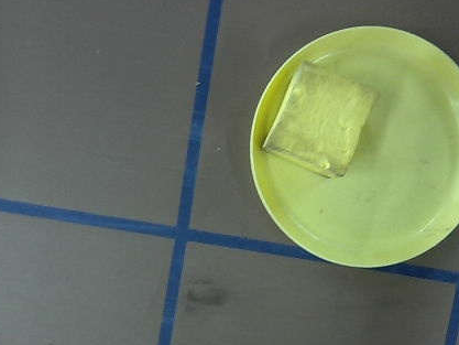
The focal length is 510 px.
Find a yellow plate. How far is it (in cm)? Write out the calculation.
Pixel: (411, 182)
Edges: (368, 27), (368, 266)
Apparent span = 266 − 27 = 239 px
Physical span ≈ 18.4 cm
Distance from the camera = focal length × physical span ÷ apparent span = 510 × 18.4 ÷ 239 = 39.3 cm
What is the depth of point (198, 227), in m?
0.409
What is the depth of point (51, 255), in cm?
40.5
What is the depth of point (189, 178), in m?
0.404
